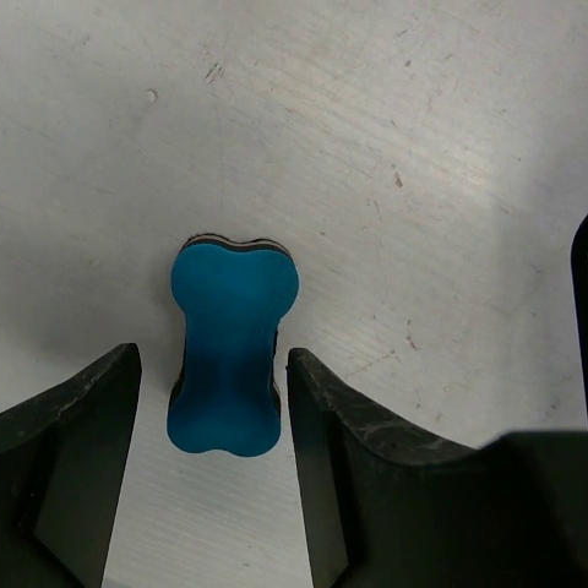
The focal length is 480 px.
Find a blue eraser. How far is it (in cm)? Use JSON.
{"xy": [234, 290], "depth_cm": 14.3}
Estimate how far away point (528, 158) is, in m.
0.150
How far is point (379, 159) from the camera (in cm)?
15.1
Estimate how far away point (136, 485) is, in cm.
19.5
